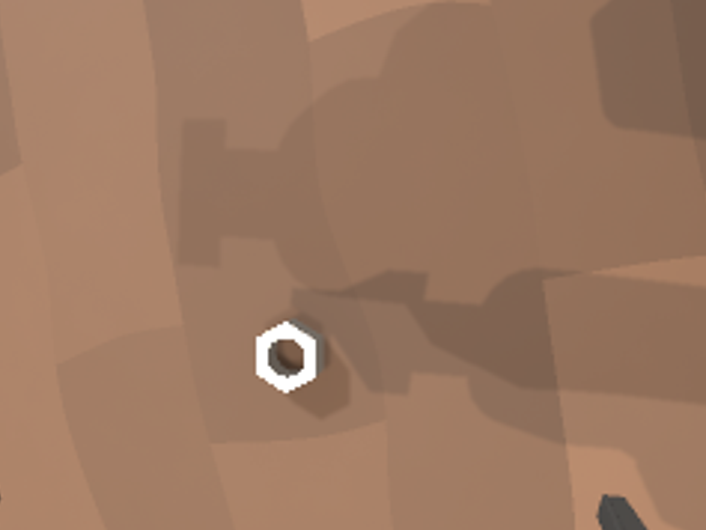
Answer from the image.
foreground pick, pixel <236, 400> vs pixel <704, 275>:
pixel <704, 275>
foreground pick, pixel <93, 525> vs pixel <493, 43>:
pixel <493, 43>
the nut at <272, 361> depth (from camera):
210mm
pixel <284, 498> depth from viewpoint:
217mm
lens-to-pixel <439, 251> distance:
205mm
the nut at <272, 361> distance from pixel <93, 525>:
105mm
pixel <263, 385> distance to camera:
217mm
